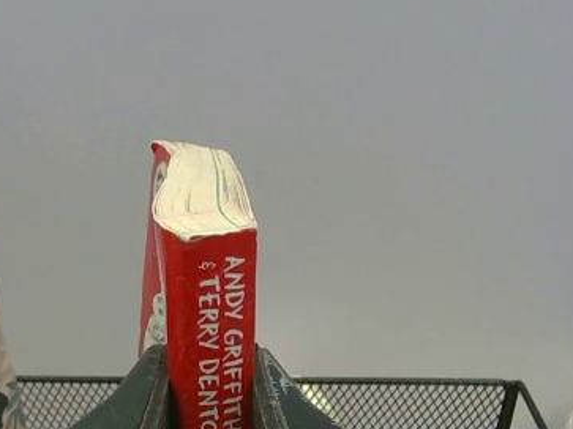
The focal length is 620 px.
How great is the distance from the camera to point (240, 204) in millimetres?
127

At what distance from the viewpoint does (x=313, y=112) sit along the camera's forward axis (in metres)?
0.484

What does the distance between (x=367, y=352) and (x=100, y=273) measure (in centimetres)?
24.8

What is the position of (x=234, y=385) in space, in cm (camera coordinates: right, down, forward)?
(-1.0, 3.3, 11.8)

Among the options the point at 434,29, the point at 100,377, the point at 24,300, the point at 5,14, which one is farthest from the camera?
the point at 24,300

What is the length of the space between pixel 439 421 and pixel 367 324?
257 millimetres

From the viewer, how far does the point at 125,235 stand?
0.501 metres

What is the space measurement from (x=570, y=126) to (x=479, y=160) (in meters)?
0.072

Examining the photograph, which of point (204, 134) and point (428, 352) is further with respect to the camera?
point (428, 352)

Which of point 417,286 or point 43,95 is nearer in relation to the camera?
point 43,95

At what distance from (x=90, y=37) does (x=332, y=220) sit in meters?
0.231

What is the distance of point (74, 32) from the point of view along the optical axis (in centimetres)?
44.4

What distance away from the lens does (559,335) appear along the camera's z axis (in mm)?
581

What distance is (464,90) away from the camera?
0.492 metres

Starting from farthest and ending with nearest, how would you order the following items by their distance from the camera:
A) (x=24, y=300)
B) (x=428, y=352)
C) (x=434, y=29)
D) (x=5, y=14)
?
(x=428, y=352) > (x=24, y=300) > (x=434, y=29) > (x=5, y=14)

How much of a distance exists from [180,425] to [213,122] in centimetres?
38.0

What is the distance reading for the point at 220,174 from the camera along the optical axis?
146 mm

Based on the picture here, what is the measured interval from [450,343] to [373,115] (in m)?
0.223

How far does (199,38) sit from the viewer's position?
1.496 ft

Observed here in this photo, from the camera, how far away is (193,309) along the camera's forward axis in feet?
0.367

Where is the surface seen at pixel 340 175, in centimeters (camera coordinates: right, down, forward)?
(4.1, -2.9, 50.4)

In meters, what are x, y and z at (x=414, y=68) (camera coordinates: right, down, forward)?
(0.092, -0.105, 0.482)
